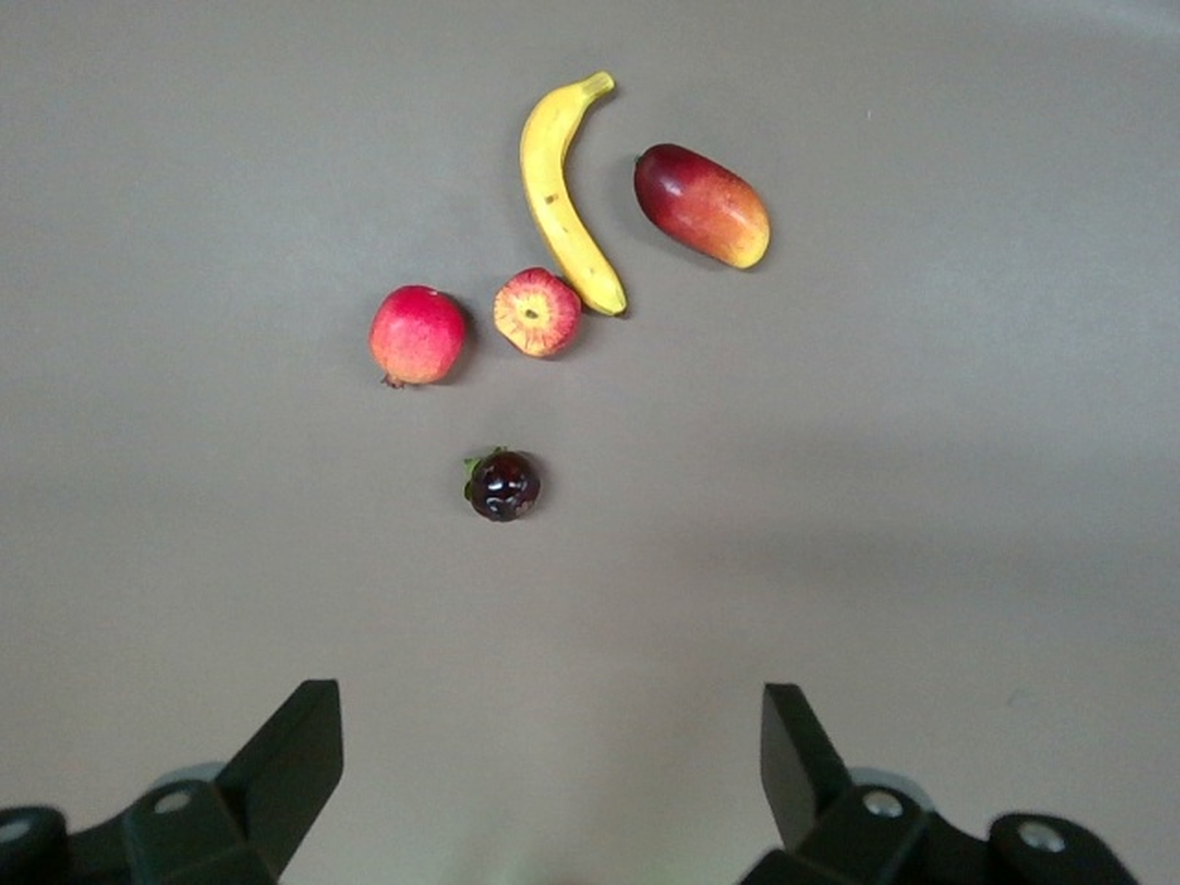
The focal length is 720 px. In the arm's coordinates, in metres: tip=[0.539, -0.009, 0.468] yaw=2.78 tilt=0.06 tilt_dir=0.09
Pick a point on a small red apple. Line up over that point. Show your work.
Small red apple: pixel (539, 308)
Going straight down, the gripper lands at: (614, 458)
Offset right in the image ≈ -0.054 m
Offset up in the image ≈ 0.126 m
Image right, in the arm's axes = (cos(yaw), sin(yaw)) = (cos(2.78), sin(2.78)) = (-0.935, 0.354)
Image up, in the arm's axes = (-sin(yaw), cos(yaw)) = (-0.354, -0.935)
Move = offset right × image right + offset up × image up = -0.054 × (-0.935, 0.354) + 0.126 × (-0.354, -0.935) = (0.006, -0.137) m
Goal = tip + move = (0.539, -0.009) + (0.006, -0.137) = (0.545, -0.146) m
Length of the move = √(0.006² + (-0.137)²) = 0.137 m
Already lined up (within 0.02 m)? 0.137 ≥ 0.02, so no
